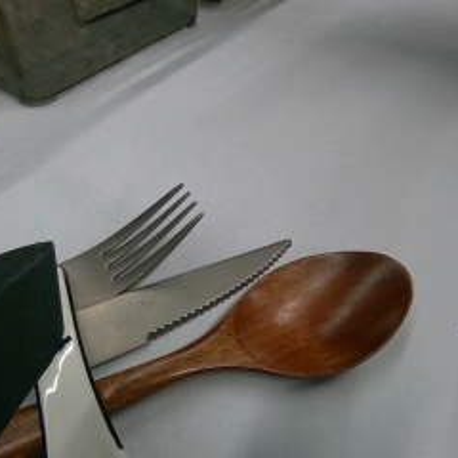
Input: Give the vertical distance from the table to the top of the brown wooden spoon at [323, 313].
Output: Its top is 1.8 centimetres up.
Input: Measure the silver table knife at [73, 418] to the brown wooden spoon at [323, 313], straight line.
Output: 8.3 centimetres
